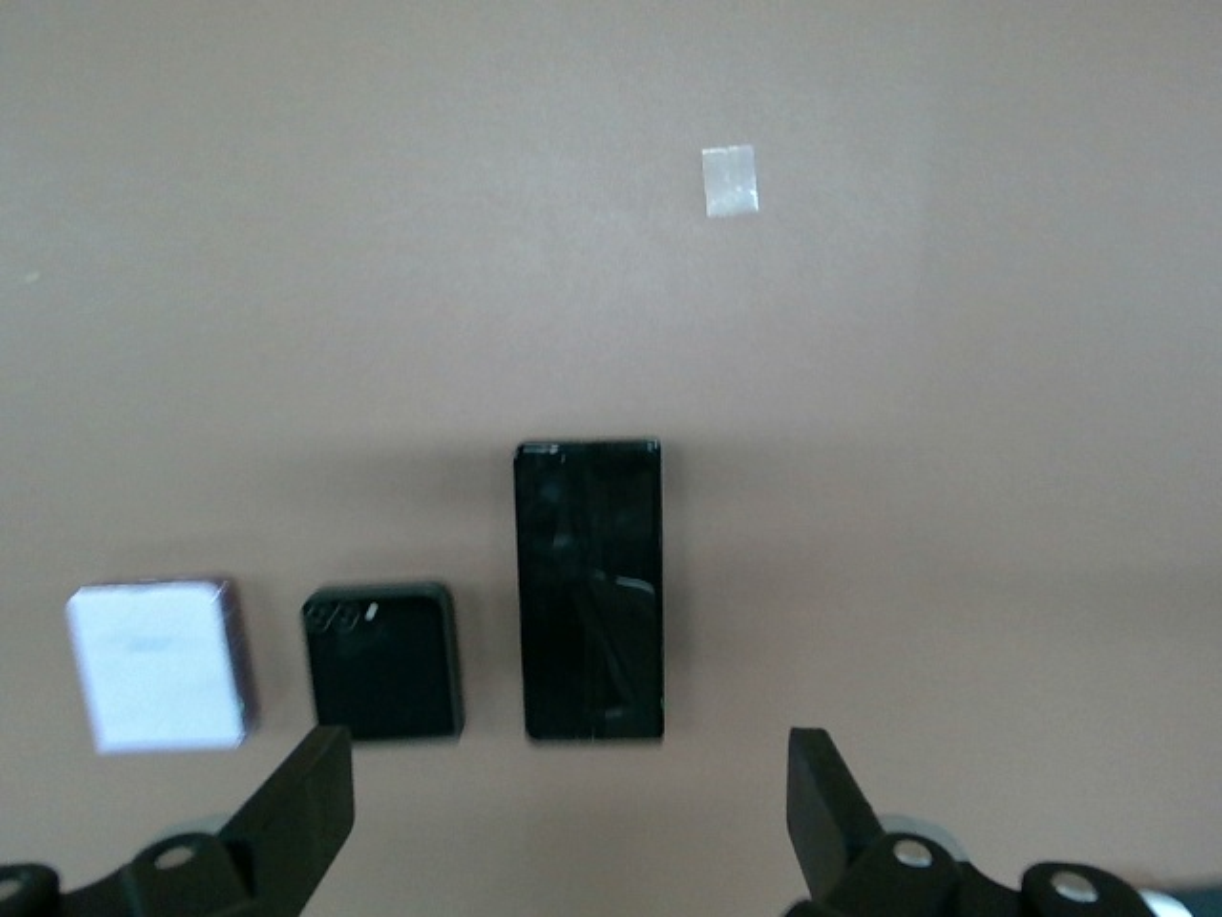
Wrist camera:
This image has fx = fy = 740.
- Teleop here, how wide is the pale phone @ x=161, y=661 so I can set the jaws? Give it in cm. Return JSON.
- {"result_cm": 8.2}
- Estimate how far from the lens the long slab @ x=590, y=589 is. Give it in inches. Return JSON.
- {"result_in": 14.1}
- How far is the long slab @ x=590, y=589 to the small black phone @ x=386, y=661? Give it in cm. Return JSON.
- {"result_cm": 11.2}
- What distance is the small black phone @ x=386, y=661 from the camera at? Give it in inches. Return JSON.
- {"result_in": 14.7}
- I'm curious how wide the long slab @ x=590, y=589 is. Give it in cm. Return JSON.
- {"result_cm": 6.9}
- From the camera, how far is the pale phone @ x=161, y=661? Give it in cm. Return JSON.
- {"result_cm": 37.1}
